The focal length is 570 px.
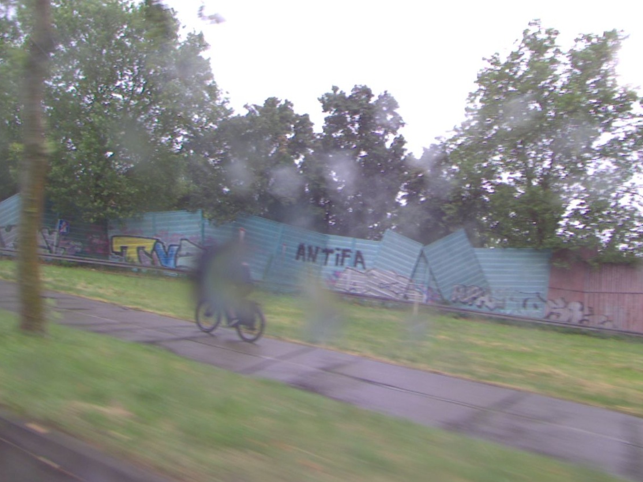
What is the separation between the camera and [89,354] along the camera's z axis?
281 inches

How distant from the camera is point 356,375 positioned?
9032mm

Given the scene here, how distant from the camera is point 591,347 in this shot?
20996mm

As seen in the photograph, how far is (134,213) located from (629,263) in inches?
1253

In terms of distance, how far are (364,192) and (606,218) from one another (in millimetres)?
16157

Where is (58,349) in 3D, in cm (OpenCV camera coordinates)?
(-317, 128, 719)

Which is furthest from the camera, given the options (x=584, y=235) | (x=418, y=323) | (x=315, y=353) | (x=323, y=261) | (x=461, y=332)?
(x=323, y=261)

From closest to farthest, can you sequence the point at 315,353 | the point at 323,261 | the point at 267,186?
the point at 315,353, the point at 323,261, the point at 267,186

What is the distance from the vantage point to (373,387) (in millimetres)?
8244

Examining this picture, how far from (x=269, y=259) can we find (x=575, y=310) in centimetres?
1969

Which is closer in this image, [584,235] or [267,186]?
[584,235]

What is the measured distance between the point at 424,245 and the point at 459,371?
29.5 meters

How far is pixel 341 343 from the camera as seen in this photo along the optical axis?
40.3ft

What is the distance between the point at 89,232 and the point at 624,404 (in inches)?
1480

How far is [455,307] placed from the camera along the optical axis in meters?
35.0

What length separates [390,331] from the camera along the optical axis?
1849 centimetres

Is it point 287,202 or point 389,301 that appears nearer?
point 389,301

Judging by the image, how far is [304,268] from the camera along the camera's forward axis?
122 feet

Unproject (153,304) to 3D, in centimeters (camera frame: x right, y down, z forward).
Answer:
(-479, 178, 1684)

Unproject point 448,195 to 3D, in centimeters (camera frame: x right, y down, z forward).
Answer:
(823, -280, 3636)

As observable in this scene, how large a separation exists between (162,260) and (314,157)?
12.6 metres

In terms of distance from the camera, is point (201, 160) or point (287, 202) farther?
point (201, 160)

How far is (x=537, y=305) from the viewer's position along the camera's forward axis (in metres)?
34.6
